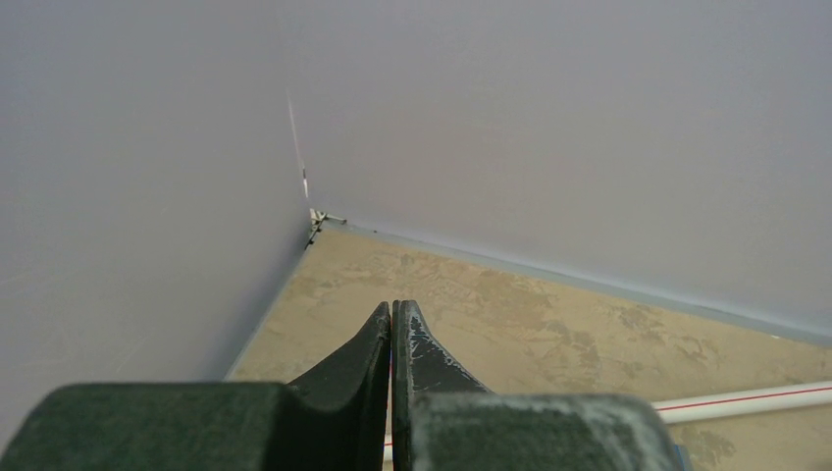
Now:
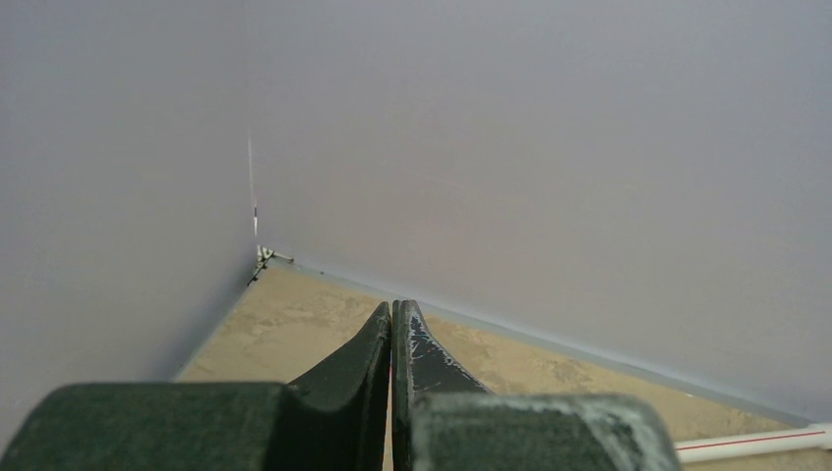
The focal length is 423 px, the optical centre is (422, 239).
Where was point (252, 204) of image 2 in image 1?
[300, 167]
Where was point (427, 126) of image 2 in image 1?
[472, 67]
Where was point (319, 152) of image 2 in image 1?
[360, 108]
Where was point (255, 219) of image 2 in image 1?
[305, 181]
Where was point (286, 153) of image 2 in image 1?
[327, 113]
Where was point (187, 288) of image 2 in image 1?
[249, 257]
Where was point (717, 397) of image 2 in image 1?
[810, 338]
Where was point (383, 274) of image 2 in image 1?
[436, 228]
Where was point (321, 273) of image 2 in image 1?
[374, 232]
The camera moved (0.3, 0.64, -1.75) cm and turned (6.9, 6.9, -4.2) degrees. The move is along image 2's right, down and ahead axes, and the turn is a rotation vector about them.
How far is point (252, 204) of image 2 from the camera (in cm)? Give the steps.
Same point in image 1: (300, 167)
Lens distortion: small
Without the rotation = (300, 167) rotated by (-6.9, -6.9, 4.2) degrees = (249, 206)
Disparity in x = 249 − 252 = -3 px, too small to triangulate
Depth ≈ 64.2 cm
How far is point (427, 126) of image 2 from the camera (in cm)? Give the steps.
Same point in image 1: (472, 67)
Lens distortion: small
Without the rotation = (472, 67) rotated by (-6.9, -6.9, 4.2) degrees = (430, 127)
Disparity in x = 430 − 427 = 3 px, too small to triangulate
Depth ≈ 49.9 cm
